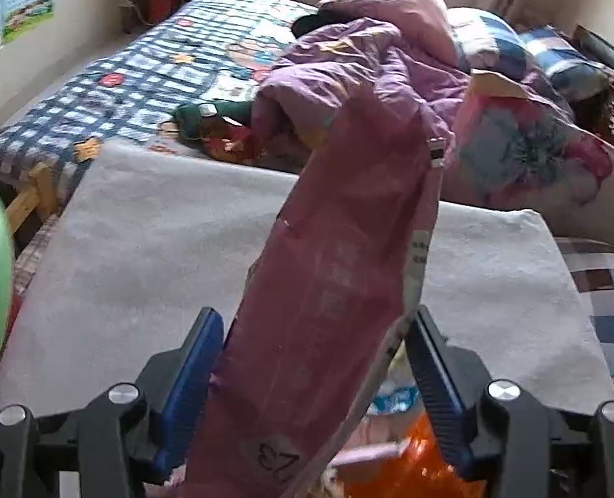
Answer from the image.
How far does the pink bag at column 337, row 260 sit from pixel column 416, row 39?
A. 335.7cm B. 154.9cm
Answer: B. 154.9cm
Is the separation between pixel column 297, row 218 and the camera under 6.7cm?
A. Yes B. No
Answer: B. No
From the camera, how far is the pink bag at column 337, row 260?
A. 11.3cm B. 18.0cm
Answer: A. 11.3cm
distance from camera to pixel column 169, row 417?
A. 5.3cm B. 7.5cm C. 10.8cm
Answer: B. 7.5cm
